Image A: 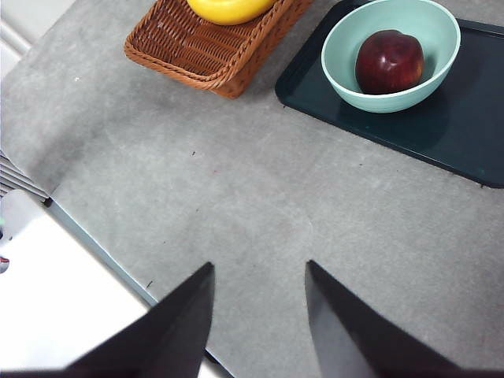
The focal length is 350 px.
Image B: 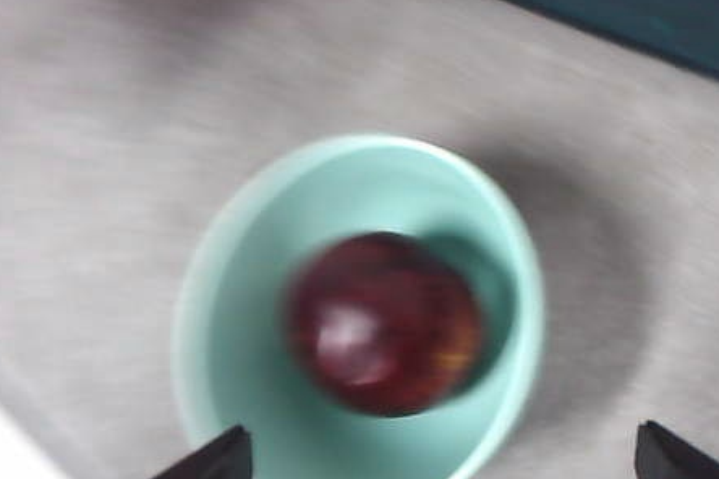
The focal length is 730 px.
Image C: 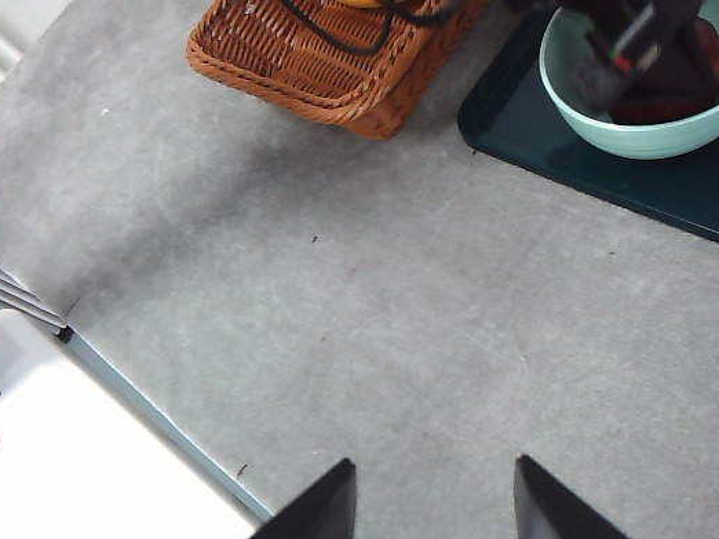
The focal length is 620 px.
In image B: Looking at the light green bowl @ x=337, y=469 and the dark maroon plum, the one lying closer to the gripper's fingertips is the dark maroon plum.
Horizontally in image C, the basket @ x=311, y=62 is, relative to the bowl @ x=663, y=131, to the left.
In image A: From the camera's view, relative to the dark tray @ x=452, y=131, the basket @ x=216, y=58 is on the left.
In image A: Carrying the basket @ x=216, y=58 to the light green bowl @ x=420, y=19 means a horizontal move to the right in the frame.
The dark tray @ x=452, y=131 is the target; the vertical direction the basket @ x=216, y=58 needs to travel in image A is down.
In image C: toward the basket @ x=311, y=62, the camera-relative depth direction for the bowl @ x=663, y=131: farther
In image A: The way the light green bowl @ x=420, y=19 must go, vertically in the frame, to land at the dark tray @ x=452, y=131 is down.
